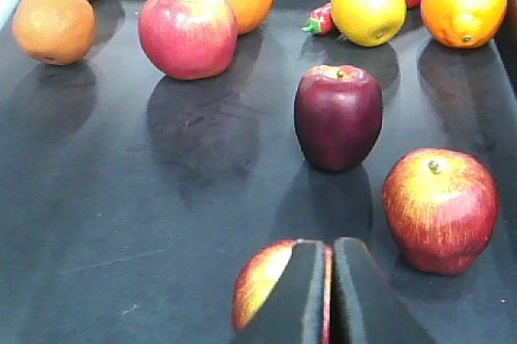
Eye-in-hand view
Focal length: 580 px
I'm about to grab the gripped apple located at (x=439, y=191). How wide is it?
a. 7 centimeters
b. 11 centimeters
a
How far into the scene is the gripped apple located at (x=439, y=191), counting from the camera?
a. 21 centimeters
b. 37 centimeters
c. 12 centimeters
b
